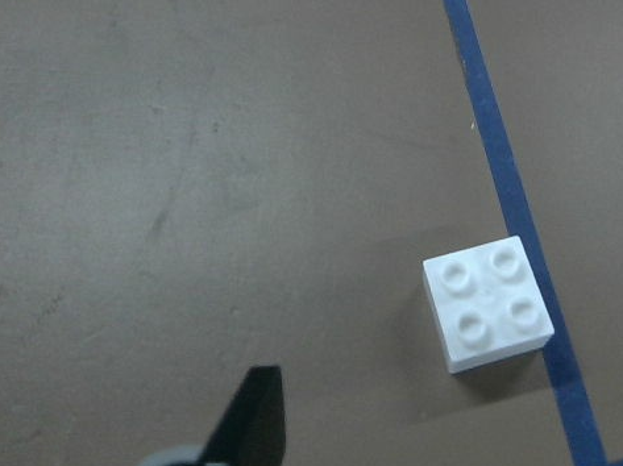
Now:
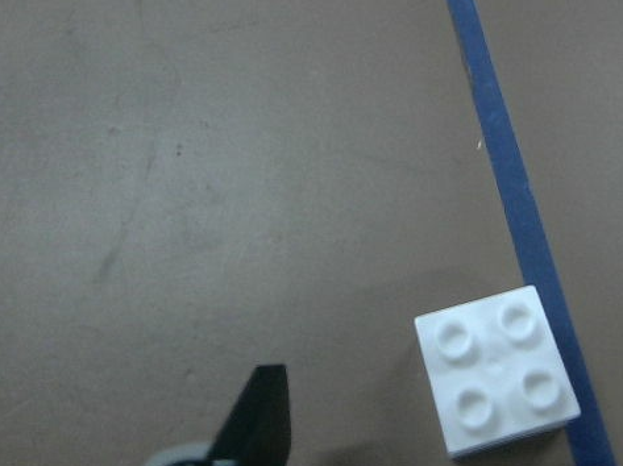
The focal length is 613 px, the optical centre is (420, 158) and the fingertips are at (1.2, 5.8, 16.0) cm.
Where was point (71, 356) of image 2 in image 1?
[133, 296]
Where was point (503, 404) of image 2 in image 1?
[494, 325]
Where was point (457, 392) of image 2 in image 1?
[458, 316]
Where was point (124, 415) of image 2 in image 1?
[180, 343]
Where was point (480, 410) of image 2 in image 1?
[476, 328]
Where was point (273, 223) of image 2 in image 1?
[300, 188]
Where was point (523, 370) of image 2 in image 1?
[510, 299]
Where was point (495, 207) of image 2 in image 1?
[486, 177]
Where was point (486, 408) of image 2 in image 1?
[481, 327]
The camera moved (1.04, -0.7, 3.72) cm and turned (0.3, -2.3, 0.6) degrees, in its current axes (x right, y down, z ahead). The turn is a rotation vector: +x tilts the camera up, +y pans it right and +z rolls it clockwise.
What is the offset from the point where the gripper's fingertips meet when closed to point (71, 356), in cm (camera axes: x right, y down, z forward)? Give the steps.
Same point in image 1: (133, 296)
Lens distortion: small
Without the rotation = (133, 296) rotated by (-0.3, 2.3, -0.6) degrees = (164, 300)
Shift in x = 164 - 71 = 93 px
Pixels from centre = 164 - 420 = -256 px
Depth = (focal length * move right - pixels from centre * move ahead) / shift = (613 * 1.04 - (-256) * 3.72) / 93 = (637.52 - (-952.32)) / 93 = 1589.84 / 93 = 17.1 cm
Right of the camera = (x - centre x) * depth / focal length = (71 - 420) * 17.1 / 613 = -9.7 cm
Down from the camera = (y - centre y) * depth / focal length = (356 - 158) * 17.1 / 613 = 5.5 cm
Offset = (right, down, depth) - fingertips = (-9.7, 5.5, 17.1) - (1.2, 5.8, 16.0) = (-10.9, -0.3, 1.1) cm
Between the fingers? no
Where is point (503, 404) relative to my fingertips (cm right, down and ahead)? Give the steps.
Same point in image 1: (494, 325)
Lens distortion: small
Without the rotation = (494, 325) rotated by (-0.3, 2.3, -0.6) degrees = (521, 329)
Shift in y = 329 - 404 = -75 px
Pixels from centre = 329 - 158 = 171 px
Depth = (focal length * move down - pixels from centre * move ahead) / shift = (613 * (-0.7) - 171 * 3.72) / (-75) = (-429.1 - 636.12) / (-75) = -1065.22 / (-75) = 14.2 cm
Right of the camera = (x - centre x) * depth / focal length = (503 - 420) * 14.2 / 613 = 1.9 cm
Down from the camera = (y - centre y) * depth / focal length = (404 - 158) * 14.2 / 613 = 5.7 cm
Offset = (right, down, depth) - fingertips = (1.9, 5.7, 14.2) - (1.2, 5.8, 16.0) = (0.7, -0.1, -1.8) cm
Between the fingers? yes
